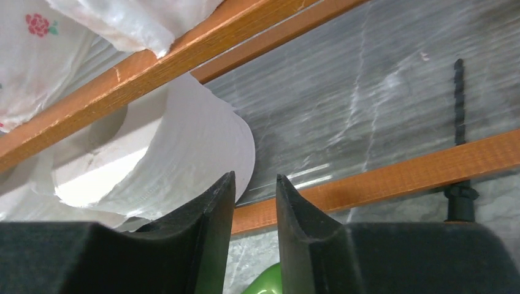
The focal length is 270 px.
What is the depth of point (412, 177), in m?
0.167
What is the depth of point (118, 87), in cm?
10.3
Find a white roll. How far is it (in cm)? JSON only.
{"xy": [170, 152], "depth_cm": 15.4}
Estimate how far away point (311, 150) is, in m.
0.231
